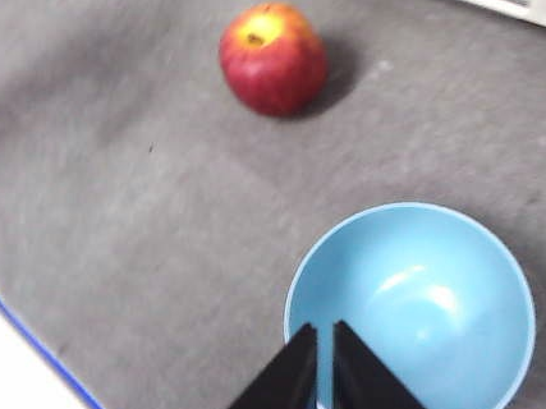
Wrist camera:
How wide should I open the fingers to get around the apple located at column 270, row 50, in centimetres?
Width-wise, the apple located at column 270, row 50 comes in at 7.5 centimetres.
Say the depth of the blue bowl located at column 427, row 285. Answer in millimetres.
In camera coordinates, the blue bowl located at column 427, row 285 has a depth of 329 millimetres.
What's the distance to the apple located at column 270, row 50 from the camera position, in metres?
The range from the camera to the apple located at column 270, row 50 is 0.374 metres.
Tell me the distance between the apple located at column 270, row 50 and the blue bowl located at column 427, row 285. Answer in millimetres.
The vector from the apple located at column 270, row 50 to the blue bowl located at column 427, row 285 has a length of 180 millimetres.
